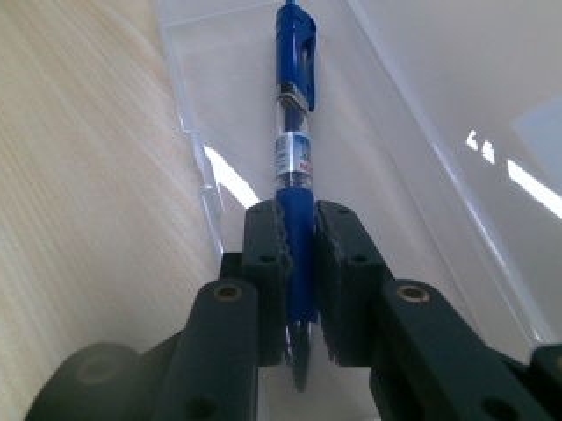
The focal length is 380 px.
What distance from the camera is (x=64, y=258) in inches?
4.82

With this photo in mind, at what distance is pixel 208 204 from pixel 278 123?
0.04 meters

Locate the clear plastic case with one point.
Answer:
[453,176]

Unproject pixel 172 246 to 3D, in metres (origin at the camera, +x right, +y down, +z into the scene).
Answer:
(-0.036, 0.012, 0.125)

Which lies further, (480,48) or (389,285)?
(480,48)

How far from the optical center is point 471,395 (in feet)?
0.16

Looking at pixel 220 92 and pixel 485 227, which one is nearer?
pixel 485 227

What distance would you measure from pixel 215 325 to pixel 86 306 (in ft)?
0.25

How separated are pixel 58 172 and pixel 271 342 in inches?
4.21

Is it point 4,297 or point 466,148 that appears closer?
point 4,297

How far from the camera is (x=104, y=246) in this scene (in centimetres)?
12.4

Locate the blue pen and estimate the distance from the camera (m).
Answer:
(294, 158), 0.106 m

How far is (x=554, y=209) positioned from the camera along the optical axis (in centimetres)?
13.3

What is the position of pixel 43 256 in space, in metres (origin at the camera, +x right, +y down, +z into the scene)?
(-0.079, 0.016, 0.122)

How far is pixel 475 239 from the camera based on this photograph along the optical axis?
0.13 meters

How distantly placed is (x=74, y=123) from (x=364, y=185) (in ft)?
0.37

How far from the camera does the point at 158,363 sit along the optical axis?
0.06 metres

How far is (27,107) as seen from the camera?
0.15 meters

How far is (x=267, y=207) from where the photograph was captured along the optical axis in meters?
0.10
